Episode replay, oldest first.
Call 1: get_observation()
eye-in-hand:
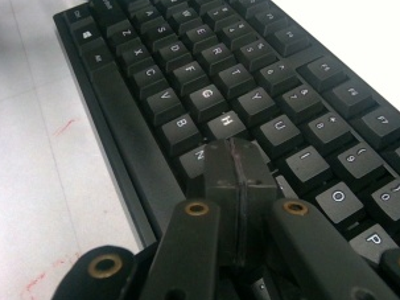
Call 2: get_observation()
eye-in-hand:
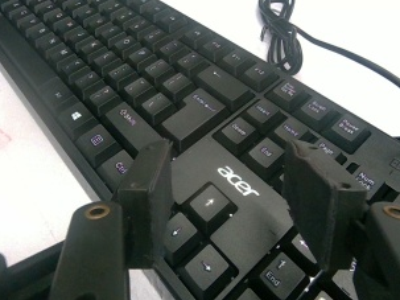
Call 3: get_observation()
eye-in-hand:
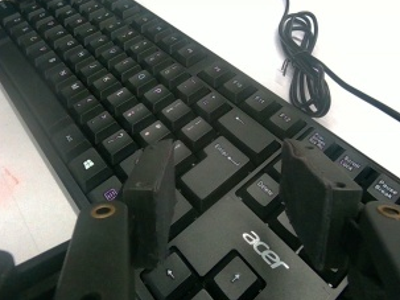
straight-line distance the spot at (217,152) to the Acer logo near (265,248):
5.2 centimeters
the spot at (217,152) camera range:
15.1 centimeters
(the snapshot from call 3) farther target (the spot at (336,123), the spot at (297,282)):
The spot at (336,123)
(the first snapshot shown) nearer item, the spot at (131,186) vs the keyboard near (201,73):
The spot at (131,186)
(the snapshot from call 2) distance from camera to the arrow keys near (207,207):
12.6 centimeters
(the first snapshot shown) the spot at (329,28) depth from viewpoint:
18.7 centimeters
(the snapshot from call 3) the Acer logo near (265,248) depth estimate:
12.5 centimeters
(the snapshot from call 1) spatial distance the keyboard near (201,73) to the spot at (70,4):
13.9 centimeters
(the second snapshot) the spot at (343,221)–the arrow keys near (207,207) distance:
6.4 centimeters
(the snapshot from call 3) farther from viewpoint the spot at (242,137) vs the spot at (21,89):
The spot at (21,89)
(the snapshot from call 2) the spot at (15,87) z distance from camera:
20.9 centimeters
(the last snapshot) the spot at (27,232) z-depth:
15.2 centimeters
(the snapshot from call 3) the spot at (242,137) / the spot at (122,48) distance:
12.4 centimeters
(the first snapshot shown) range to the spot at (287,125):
12.9 centimeters
